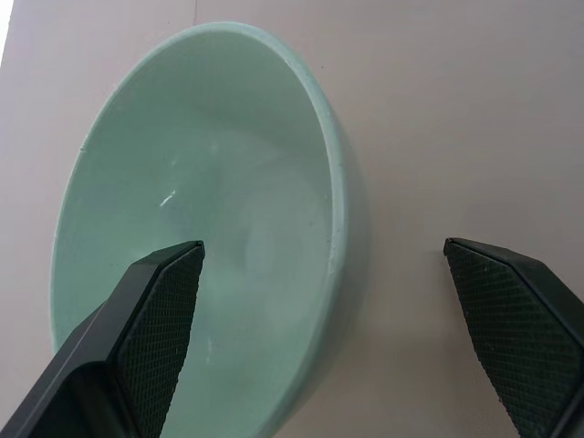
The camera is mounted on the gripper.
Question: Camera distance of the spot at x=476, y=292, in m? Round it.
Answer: ~0.09 m

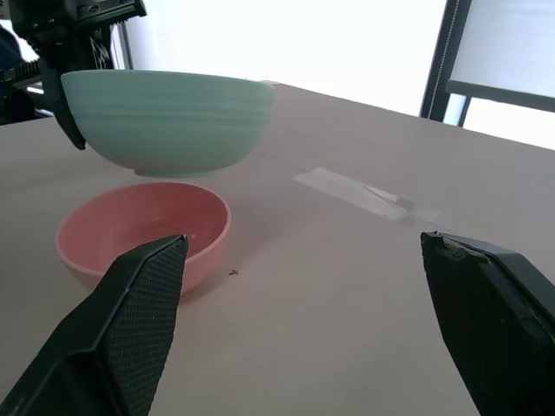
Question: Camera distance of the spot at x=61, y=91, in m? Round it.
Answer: ~0.23 m

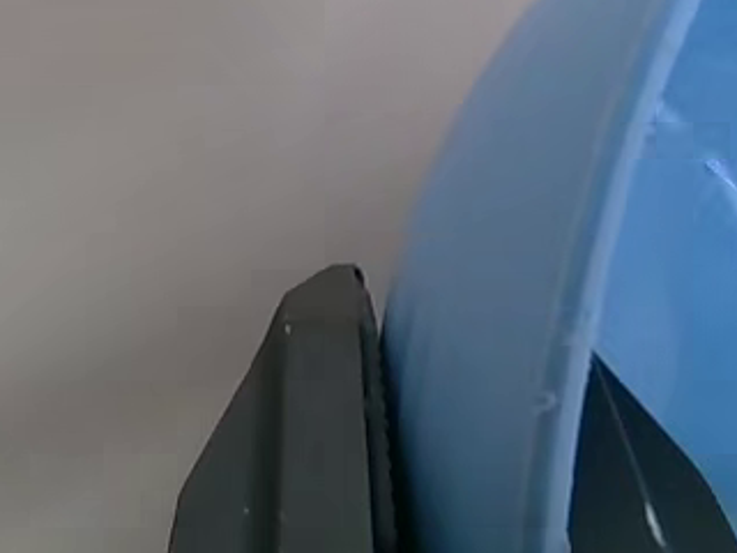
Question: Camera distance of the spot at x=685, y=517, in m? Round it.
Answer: ~0.07 m

